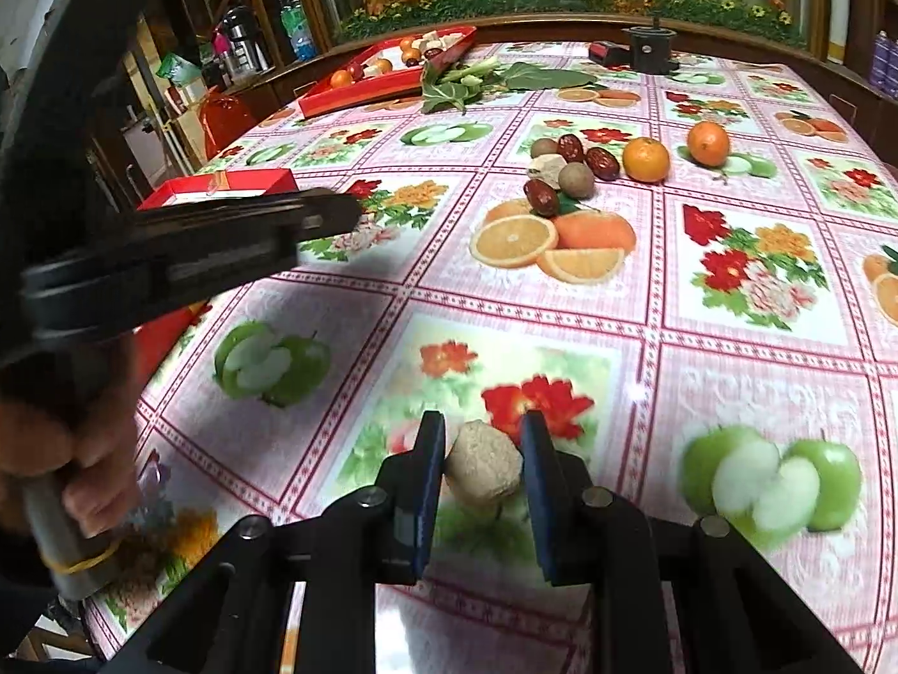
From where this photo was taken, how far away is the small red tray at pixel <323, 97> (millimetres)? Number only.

436

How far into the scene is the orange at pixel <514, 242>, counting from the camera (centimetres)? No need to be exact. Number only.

21

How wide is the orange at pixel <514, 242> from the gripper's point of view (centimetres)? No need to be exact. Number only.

5

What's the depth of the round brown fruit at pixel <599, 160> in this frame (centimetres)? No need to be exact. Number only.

23

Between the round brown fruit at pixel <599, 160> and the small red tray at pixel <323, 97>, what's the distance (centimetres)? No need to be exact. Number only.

41

